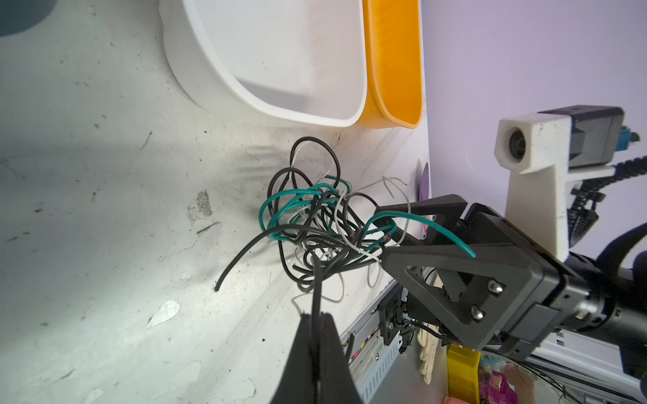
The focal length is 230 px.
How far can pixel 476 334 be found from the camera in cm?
14.8

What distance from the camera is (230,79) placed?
0.114 m

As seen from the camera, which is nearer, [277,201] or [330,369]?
[330,369]

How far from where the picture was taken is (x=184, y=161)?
6.20 inches

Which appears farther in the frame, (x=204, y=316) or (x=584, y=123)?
(x=204, y=316)

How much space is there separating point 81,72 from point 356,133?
27.5 centimetres

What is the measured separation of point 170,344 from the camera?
0.490 feet

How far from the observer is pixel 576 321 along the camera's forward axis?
15.5 centimetres

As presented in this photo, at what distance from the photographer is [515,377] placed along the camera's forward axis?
64.1 centimetres

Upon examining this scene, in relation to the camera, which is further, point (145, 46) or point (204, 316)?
point (204, 316)

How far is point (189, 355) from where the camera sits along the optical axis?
6.23 inches

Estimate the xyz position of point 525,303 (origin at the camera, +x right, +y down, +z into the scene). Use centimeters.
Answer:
(12.3, 5.8, 13.4)

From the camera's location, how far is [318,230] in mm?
173

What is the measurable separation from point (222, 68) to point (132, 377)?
17.2 centimetres

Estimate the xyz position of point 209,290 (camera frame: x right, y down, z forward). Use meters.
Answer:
(-0.080, 0.064, 0.169)

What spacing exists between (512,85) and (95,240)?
0.753m

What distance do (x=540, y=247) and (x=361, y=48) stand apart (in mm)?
203
